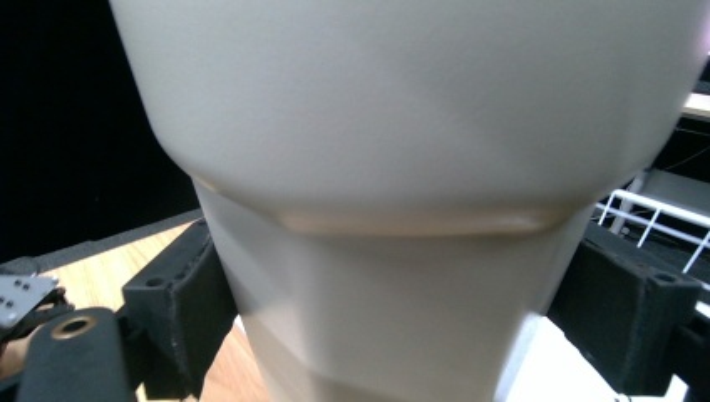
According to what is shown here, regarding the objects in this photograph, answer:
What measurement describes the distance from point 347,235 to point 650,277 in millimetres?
56

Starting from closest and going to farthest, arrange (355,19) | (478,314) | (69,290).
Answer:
(355,19) < (478,314) < (69,290)

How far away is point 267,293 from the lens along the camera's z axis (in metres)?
0.065

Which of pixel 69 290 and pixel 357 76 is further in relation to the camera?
pixel 69 290

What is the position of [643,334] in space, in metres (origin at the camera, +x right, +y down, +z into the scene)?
(0.052, 0.024, 0.065)

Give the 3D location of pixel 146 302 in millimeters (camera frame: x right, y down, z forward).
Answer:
(-36, 18, 63)

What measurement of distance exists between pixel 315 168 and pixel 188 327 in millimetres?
44

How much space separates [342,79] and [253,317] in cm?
5.3

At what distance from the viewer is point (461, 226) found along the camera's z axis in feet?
0.158

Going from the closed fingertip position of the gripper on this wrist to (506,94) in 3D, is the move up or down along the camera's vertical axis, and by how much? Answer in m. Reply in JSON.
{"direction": "up", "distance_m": 0.018}

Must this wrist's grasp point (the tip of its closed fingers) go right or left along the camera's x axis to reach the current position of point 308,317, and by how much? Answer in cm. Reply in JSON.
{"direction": "left", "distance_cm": 1.7}

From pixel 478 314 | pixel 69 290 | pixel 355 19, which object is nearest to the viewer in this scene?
pixel 355 19

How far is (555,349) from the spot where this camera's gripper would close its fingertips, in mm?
417

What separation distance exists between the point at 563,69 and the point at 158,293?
6.8cm

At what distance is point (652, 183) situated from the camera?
1513mm

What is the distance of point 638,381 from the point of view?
0.223 feet

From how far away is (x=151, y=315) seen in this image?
63mm

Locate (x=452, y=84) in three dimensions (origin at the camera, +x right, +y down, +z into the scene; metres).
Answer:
(0.011, -0.013, 0.039)

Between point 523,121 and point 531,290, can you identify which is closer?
point 523,121

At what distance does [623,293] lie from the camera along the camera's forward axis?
0.222 feet

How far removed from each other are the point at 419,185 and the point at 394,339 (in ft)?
0.104

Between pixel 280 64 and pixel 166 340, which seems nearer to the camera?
pixel 280 64

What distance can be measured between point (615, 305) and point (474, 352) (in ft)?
0.096

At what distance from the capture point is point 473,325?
0.205 ft

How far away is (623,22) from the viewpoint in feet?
0.123

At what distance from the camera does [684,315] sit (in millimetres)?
64

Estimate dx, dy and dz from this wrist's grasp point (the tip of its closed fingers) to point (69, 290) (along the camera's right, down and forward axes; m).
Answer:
(-0.388, 0.113, 0.368)
